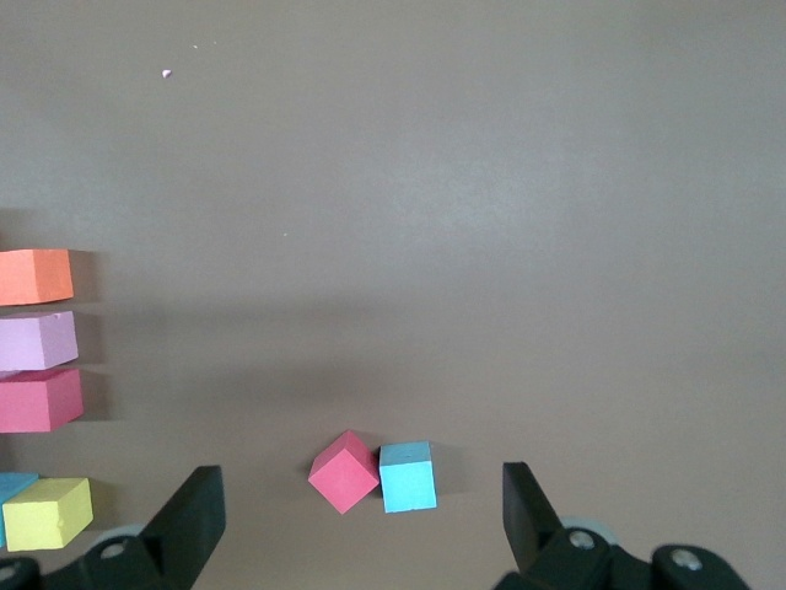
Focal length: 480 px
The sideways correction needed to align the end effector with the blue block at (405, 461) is 2.6 centimetres right.
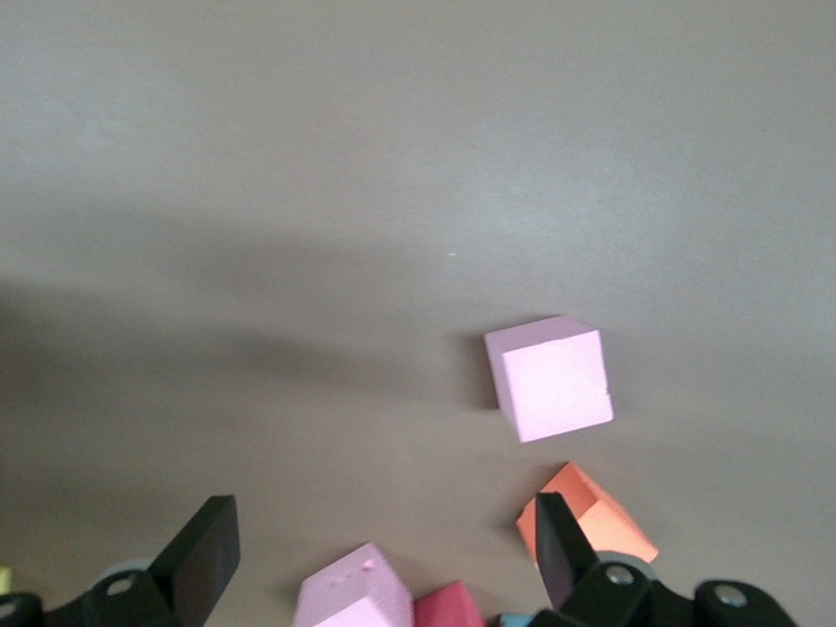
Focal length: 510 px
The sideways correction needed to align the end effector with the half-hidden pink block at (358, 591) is 3.0 centimetres left.
